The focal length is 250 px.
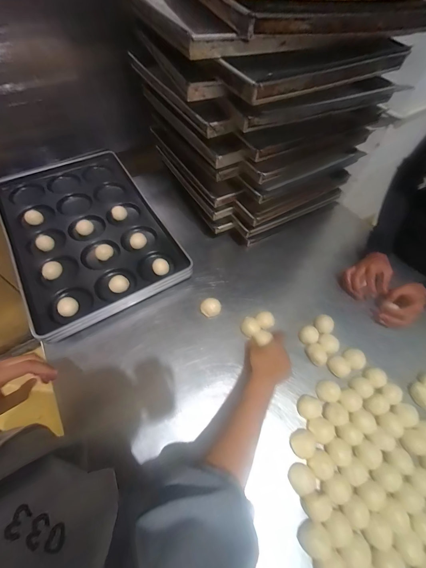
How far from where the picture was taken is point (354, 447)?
496mm

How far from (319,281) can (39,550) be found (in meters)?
0.712

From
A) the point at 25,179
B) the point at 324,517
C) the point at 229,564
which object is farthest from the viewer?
the point at 25,179

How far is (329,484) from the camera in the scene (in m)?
0.460

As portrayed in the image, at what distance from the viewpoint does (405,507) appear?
439 millimetres

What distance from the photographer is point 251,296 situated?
0.692 m

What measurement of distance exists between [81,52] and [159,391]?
87.9 cm

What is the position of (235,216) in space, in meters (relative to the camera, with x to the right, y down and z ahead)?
(0.063, -0.186, 0.687)

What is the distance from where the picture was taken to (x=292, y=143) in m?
0.513

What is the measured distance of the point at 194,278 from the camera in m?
0.711

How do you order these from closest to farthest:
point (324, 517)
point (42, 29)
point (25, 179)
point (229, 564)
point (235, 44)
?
point (229, 564) < point (235, 44) < point (324, 517) < point (42, 29) < point (25, 179)

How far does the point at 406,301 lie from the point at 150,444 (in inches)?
26.23

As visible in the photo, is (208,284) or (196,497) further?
(208,284)

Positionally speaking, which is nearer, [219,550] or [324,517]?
[219,550]

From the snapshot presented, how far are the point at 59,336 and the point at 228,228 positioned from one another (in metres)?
0.521

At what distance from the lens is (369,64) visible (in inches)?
17.01

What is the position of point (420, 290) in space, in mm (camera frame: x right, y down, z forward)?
(506, 17, 611)

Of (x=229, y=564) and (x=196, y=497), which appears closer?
(x=229, y=564)

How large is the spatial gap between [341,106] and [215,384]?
2.056 feet

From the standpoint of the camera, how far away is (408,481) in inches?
18.17

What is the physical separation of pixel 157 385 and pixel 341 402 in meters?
0.396

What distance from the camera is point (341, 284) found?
0.705m

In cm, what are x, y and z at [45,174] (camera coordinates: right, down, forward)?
(-56.0, -36.7, 83.8)
